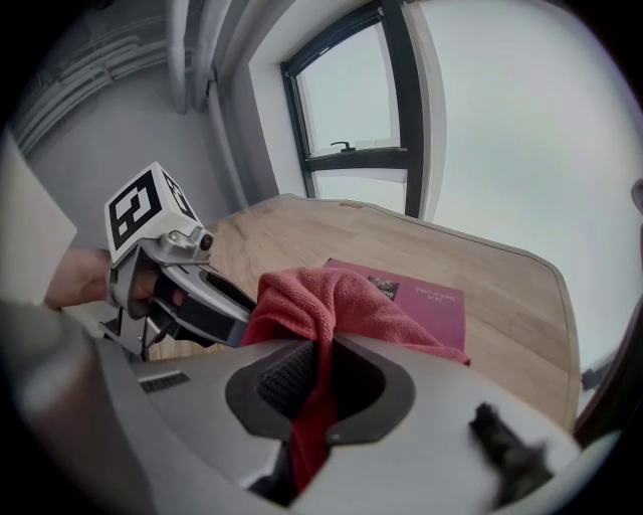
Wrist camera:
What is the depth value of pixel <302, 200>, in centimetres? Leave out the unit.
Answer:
77.9
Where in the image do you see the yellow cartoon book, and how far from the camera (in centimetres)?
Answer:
No yellow cartoon book in view
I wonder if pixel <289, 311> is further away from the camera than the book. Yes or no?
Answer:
No
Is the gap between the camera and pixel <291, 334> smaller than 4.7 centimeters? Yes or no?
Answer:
No
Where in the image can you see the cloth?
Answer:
<322, 308>
